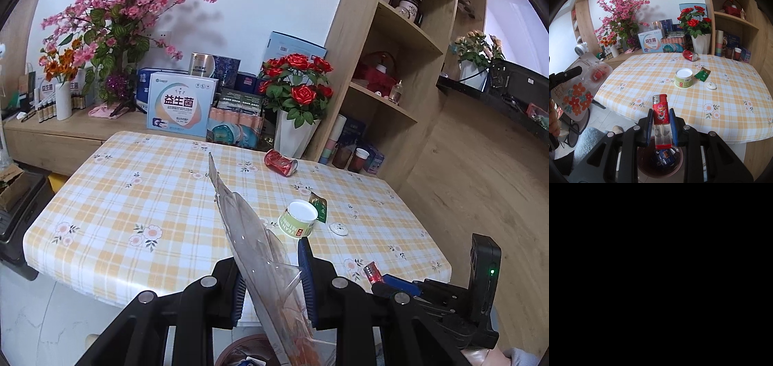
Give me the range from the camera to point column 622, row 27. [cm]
About 78.8 centimeters
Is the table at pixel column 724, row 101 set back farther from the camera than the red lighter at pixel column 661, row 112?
Yep
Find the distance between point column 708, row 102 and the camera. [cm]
About 27.8 centimeters
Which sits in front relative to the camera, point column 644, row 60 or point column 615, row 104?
Point column 615, row 104
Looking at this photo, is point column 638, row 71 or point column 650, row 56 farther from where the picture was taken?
Point column 650, row 56
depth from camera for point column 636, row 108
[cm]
About 31.9 centimeters
